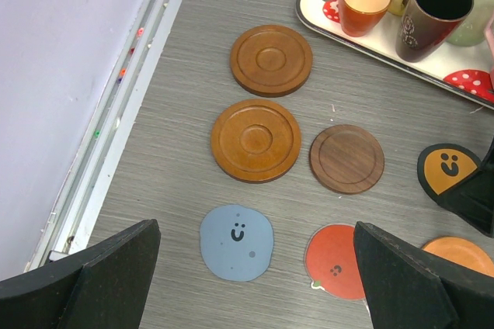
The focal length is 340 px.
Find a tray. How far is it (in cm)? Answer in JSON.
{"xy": [457, 64], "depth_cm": 44.6}
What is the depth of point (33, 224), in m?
0.407
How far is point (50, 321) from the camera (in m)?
0.072
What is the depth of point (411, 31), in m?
0.398
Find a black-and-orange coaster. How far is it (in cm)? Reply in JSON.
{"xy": [447, 162], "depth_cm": 40.3}
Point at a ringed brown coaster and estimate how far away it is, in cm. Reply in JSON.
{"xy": [272, 50], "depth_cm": 44.8}
